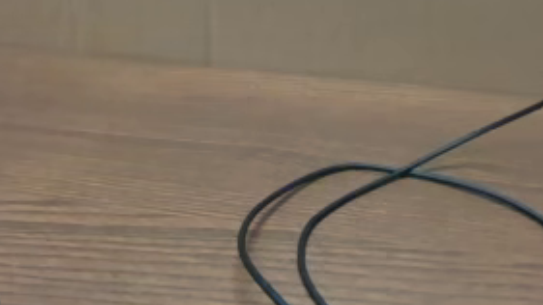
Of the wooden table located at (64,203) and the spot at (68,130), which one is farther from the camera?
spot at (68,130)
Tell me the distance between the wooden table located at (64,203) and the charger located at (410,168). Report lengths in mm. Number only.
248
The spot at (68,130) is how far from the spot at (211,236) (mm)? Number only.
186
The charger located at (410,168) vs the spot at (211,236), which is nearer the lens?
spot at (211,236)
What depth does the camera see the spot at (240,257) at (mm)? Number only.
387
